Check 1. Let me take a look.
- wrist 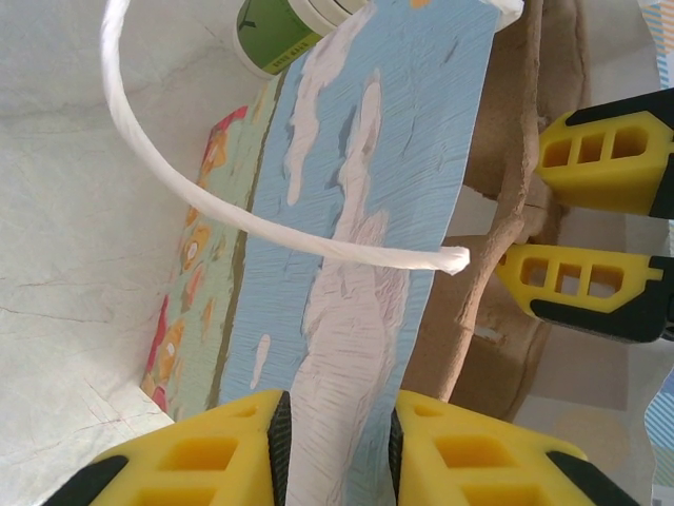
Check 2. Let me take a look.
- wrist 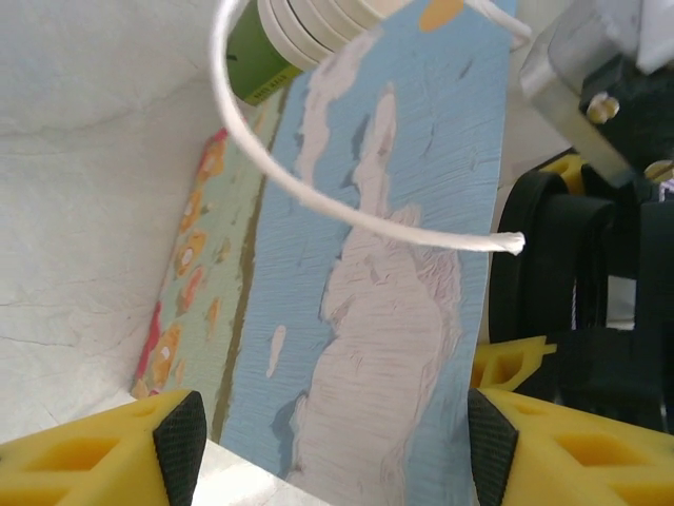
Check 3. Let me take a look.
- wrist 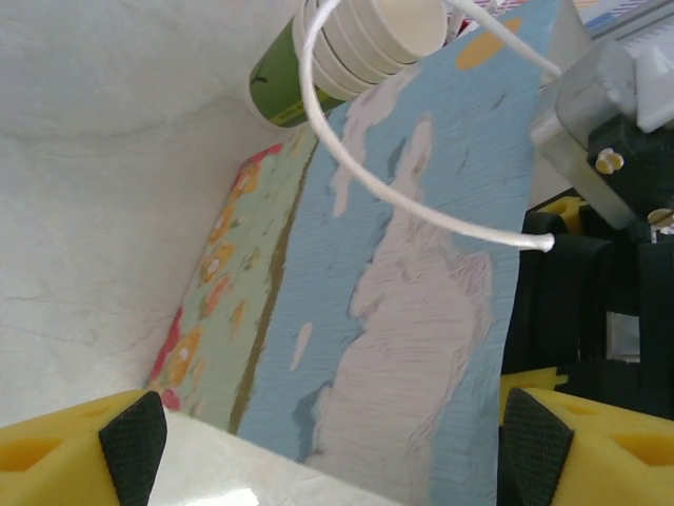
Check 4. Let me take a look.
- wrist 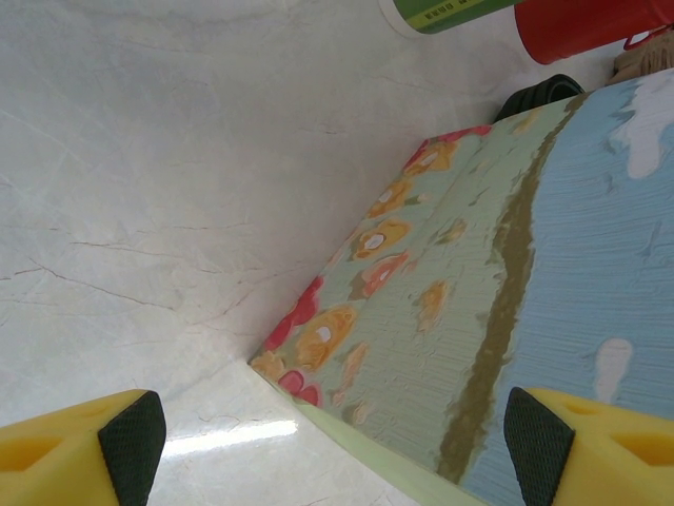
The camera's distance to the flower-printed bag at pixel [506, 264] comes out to 16.1 cm.
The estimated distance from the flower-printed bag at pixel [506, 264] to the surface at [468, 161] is 9.8 cm.
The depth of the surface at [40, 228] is 17.7 cm.
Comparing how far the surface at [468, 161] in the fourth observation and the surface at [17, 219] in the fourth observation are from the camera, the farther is the surface at [468, 161] in the fourth observation.
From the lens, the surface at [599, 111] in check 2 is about 8.9 cm away.
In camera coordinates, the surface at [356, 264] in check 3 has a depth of 15.6 cm.
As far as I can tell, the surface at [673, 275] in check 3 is 11.9 cm from the camera.
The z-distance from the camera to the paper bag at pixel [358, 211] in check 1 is 12.3 cm.
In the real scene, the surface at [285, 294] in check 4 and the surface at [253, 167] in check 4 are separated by 7.7 cm, point to point.
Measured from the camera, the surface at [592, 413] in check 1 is 15.0 cm away.
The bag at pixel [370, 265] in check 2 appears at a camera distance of 13.0 cm.
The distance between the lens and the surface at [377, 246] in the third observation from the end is 13.0 cm.
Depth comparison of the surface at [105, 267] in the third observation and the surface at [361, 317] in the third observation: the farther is the surface at [105, 267] in the third observation.
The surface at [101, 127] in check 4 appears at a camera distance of 18.9 cm.
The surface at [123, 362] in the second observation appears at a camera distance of 28.8 cm.
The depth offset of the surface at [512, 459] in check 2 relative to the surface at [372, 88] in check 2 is -8.0 cm.
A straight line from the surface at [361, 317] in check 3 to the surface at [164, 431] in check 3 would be 7.1 cm long.
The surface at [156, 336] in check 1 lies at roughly 29.1 cm from the camera.
